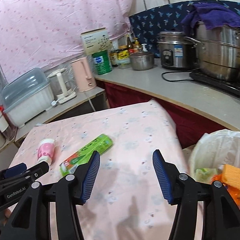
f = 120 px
Q1. Please compare point [222, 90] and point [91, 54] and say which is nearer to the camera.
A1. point [222, 90]

Q2. What's the distance from my viewpoint to point [146, 27] (meters)?
A2. 0.912

Q3. Find the depth of point [83, 152]. Use meters.
A3. 0.317

